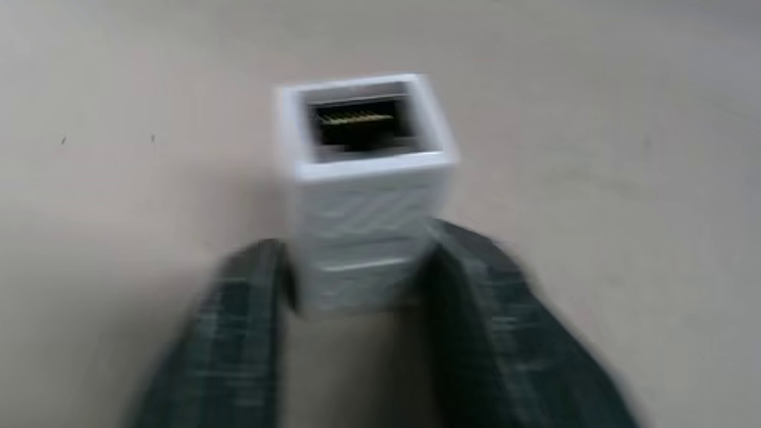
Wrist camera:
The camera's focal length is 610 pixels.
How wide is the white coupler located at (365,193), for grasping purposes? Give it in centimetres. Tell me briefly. Width-wise, the white coupler located at (365,193) comes in at 2.2 centimetres.
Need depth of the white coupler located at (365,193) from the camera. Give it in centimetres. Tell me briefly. The estimated depth of the white coupler located at (365,193) from the camera is 8.5 centimetres.
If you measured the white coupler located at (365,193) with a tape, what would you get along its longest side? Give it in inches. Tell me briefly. Taking its longest dimension, the white coupler located at (365,193) measures about 1.5 inches.
